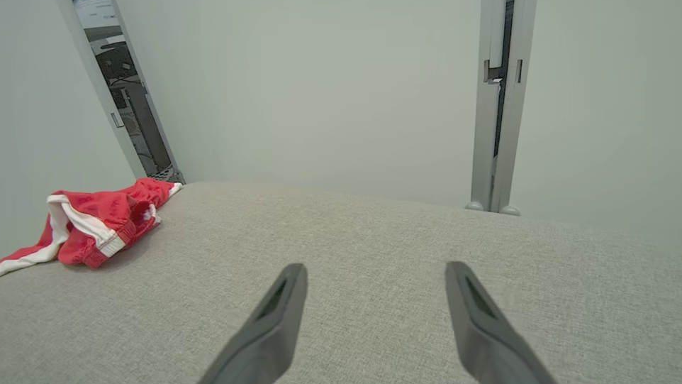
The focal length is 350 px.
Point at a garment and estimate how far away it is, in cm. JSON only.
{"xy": [99, 221], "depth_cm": 37.7}
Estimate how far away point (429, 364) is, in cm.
23.1
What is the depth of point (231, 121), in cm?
94.3
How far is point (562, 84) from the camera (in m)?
0.55
